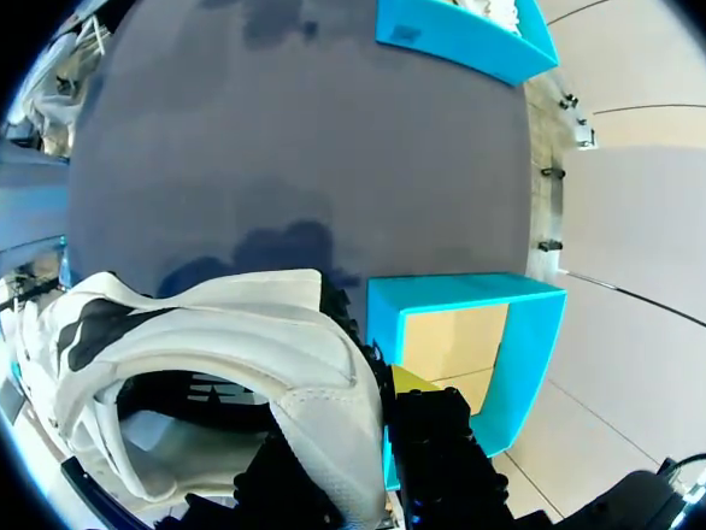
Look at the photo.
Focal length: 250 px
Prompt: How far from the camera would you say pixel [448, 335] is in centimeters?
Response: 42.5

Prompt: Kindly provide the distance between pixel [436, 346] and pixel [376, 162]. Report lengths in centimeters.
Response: 33.0

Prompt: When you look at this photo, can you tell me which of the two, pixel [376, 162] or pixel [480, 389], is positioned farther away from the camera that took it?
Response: pixel [480, 389]

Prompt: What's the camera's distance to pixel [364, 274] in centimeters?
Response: 38.2

